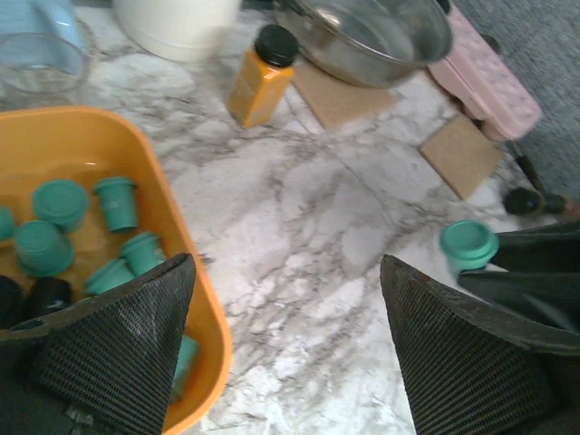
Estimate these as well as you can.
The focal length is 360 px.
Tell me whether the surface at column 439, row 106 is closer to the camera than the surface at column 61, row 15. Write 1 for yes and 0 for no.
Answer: 0
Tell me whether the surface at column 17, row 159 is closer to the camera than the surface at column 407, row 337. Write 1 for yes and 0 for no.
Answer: 0
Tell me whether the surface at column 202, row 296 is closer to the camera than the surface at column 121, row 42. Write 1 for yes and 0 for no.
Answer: 1
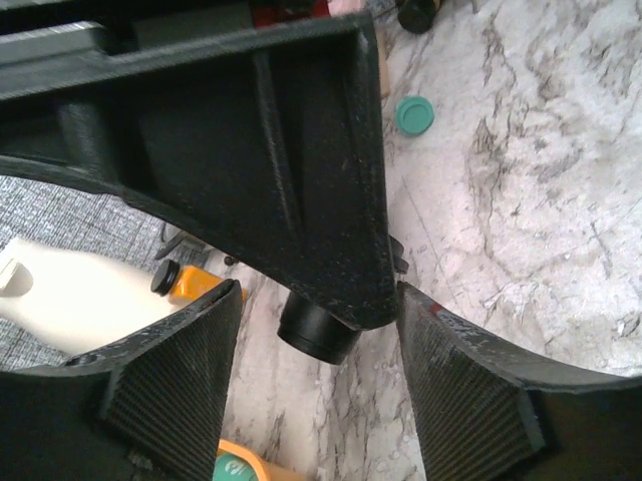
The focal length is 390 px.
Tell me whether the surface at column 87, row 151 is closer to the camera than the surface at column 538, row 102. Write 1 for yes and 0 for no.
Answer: 1
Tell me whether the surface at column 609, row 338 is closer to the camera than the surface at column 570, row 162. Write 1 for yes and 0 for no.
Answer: 1
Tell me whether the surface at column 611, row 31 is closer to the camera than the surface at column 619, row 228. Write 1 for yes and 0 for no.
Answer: 0
